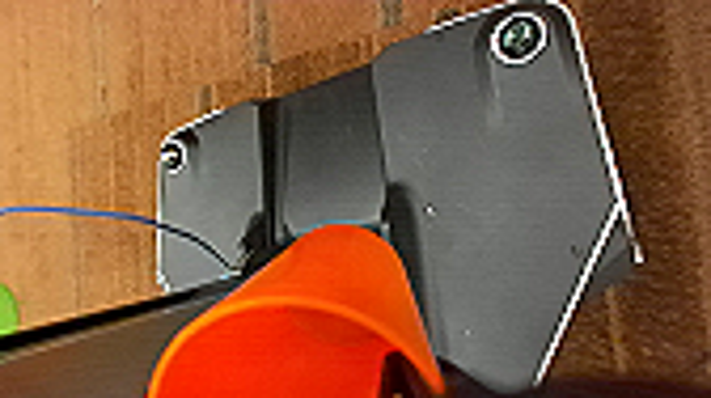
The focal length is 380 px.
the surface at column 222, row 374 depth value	13.3 centimetres
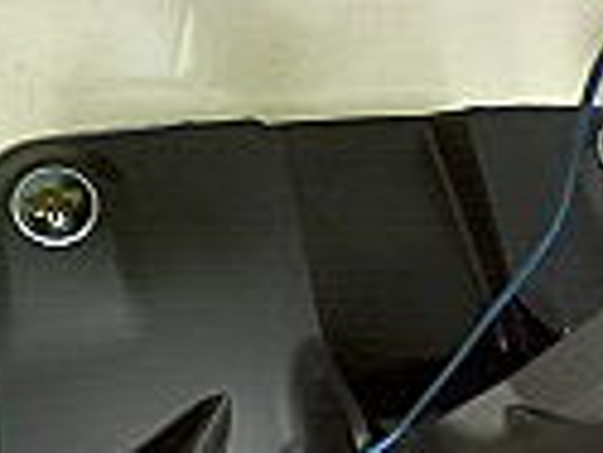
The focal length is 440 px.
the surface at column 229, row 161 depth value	34.6 centimetres
